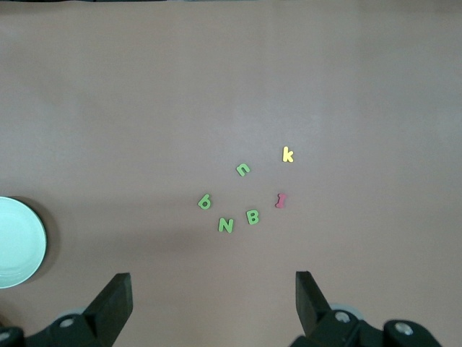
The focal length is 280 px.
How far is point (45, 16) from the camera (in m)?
0.597
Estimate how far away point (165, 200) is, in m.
0.625
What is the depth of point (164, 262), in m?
0.632
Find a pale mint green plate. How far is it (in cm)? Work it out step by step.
Pixel: (23, 236)
Endpoints: (23, 204), (23, 281)
Apparent size = 281 − 204 = 77 px
Real size ≈ 16.6 cm
Depth = focal length × real size ÷ apparent size = 280 × 16.6 ÷ 77 = 60.4 cm
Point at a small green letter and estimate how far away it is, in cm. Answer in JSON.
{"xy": [204, 202], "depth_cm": 62.5}
